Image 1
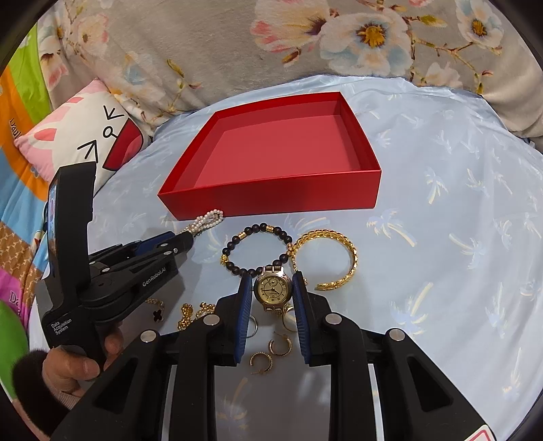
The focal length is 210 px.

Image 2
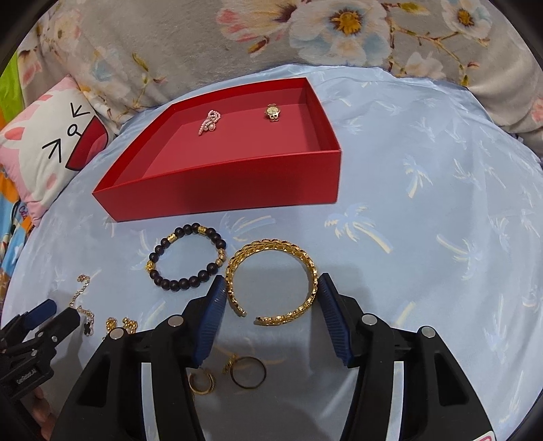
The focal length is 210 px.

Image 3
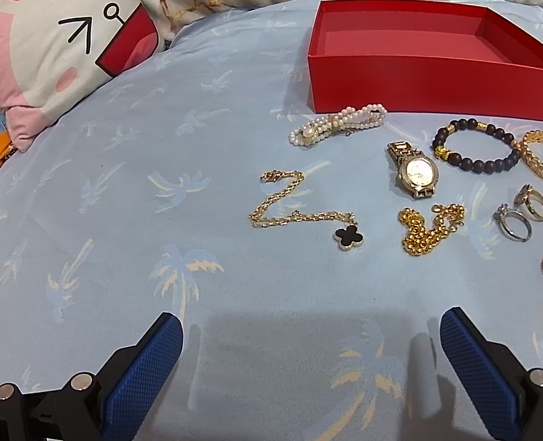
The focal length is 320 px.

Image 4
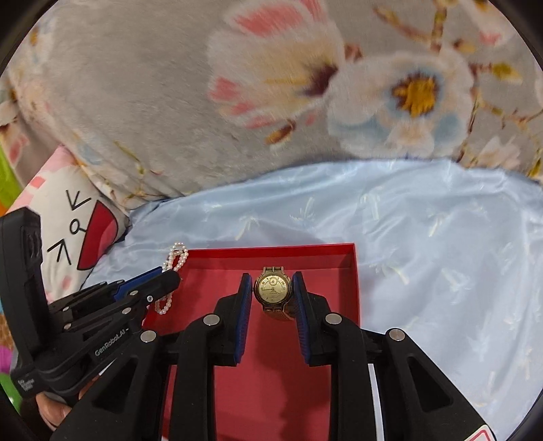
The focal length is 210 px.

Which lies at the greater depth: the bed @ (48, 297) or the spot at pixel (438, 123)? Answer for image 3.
the spot at pixel (438, 123)
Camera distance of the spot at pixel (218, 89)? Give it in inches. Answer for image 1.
17.8 in
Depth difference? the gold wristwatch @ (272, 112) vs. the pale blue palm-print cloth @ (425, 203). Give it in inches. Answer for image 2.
4.9 in
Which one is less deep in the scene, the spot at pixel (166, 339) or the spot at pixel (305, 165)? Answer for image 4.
the spot at pixel (166, 339)
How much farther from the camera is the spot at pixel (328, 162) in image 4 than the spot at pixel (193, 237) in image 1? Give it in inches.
2.9 in
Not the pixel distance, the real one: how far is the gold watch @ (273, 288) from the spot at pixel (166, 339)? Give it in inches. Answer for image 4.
2.5 in
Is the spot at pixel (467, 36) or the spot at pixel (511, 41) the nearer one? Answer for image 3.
the spot at pixel (511, 41)
